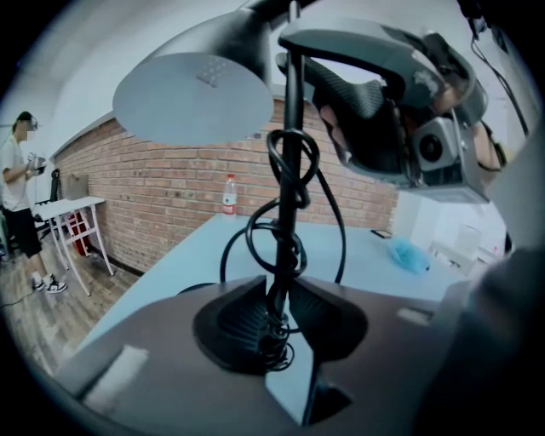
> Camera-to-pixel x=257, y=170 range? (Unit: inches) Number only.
25.9
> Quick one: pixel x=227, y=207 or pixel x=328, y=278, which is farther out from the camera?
pixel x=227, y=207
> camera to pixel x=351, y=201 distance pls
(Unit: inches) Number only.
28.5
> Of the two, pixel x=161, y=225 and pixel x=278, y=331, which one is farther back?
pixel x=161, y=225
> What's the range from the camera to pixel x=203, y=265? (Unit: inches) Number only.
11.6
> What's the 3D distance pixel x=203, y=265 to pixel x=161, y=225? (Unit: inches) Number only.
28.7
